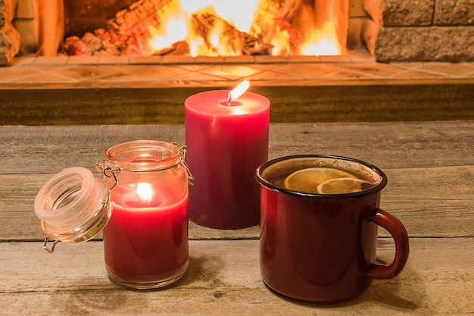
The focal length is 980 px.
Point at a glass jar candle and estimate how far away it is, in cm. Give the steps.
Position in the image: (132, 213)
Opposite edges: (62, 172), (188, 248)
Apparent size = √((188 − 62)² + (248 − 172)²) = 147 px
Physical size ≈ 9.9 cm
Depth = focal length × physical size ÷ apparent size = 980 × 9.9 ÷ 147 = 66.0 cm
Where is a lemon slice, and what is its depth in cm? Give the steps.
Position in the image: (313, 178)
Opposite edges: (283, 184), (353, 176)
Apparent size = √((353 − 283)² + (184 − 176)²) = 70 px
Physical size ≈ 4.8 cm
Depth = focal length × physical size ÷ apparent size = 980 × 4.8 ÷ 70 = 67.2 cm
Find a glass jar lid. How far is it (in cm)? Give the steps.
Position in the image: (73, 206)
Opposite edges: (44, 247), (97, 179)
Apparent size = √((97 − 44)² + (247 − 179)²) = 86 px
Physical size ≈ 5.5 cm
Depth = focal length × physical size ÷ apparent size = 980 × 5.5 ÷ 86 = 62.7 cm
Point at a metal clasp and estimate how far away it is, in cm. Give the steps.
Position in the image: (184, 163)
Opposite edges: (175, 142), (192, 185)
Apparent size = √((192 − 175)² + (185 − 142)²) = 46 px
Physical size ≈ 3.3 cm
Depth = focal length × physical size ÷ apparent size = 980 × 3.3 ÷ 46 = 70.3 cm
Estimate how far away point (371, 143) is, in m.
0.985
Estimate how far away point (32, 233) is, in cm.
74.0
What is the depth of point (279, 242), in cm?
64.2
